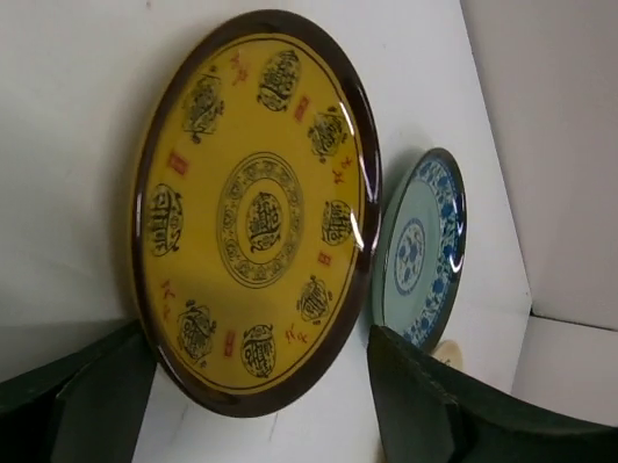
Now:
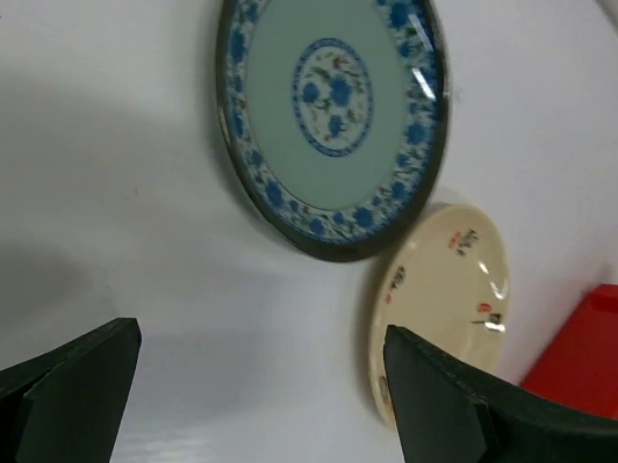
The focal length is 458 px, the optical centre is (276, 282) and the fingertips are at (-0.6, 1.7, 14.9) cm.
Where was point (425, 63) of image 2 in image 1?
[452, 242]
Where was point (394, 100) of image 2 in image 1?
[432, 262]
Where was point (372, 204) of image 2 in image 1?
[411, 330]
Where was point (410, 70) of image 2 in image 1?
[443, 244]
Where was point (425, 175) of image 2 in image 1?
[439, 316]
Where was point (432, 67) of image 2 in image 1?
[455, 246]
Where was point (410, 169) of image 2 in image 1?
[432, 310]
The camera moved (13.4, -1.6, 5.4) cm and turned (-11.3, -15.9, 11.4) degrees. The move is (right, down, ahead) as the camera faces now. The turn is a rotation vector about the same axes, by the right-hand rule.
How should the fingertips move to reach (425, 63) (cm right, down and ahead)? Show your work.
Match in image 1: (452, 242)
Lens distortion: small
Without the rotation = (452, 242) rotated by (11.3, 15.9, -11.4) degrees = (609, 76)
Disparity in x = 609 − 425 = 184 px
Pixels from centre = 609 − 276 = 333 px
Depth = (focal length × move right − pixels from centre × move ahead) / disparity = (458 × 13.4 − 333 × 5.4) / 184 = (6137.2 − 1798.2) / 184 = 4339 / 184 = 23.6 cm
Right of the camera ≈ 7.8 cm
Down from the camera ≈ -11.5 cm
Offset = (right, down, depth) − fingertips = (7.8, -11.5, 23.6) − (-0.6, 1.7, 14.9) = (8.4, -13.2, 8.7) cm
Between the fingers? no
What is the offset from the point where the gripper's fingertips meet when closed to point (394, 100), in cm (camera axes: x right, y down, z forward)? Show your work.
Match in image 1: (432, 262)
Lens distortion: small
Without the rotation = (432, 262) rotated by (11.3, 15.9, -11.4) degrees = (584, 108)
Disparity in x = 584 − 394 = 190 px
Pixels from centre = 584 − 276 = 308 px
Depth = (focal length × move right − pixels from centre × move ahead) / disparity = (458 × 13.4 − 308 × 5.4) / 190 = (6137.2 − 1663.2) / 190 = 4474 / 190 = 23.5 cm
Right of the camera = (x − centre x) × depth / focal length = (394 − 276) × 23.5 / 458 = 6.1 cm
Down from the camera = (y − centre y) × depth / focal length = (100 − 282) × 23.5 / 458 = -9.3 cm
Offset = (right, down, depth) − fingertips = (6.1, -9.3, 23.5) − (-0.6, 1.7, 14.9) = (6.7, -11.0, 8.6) cm
Between the fingers? no
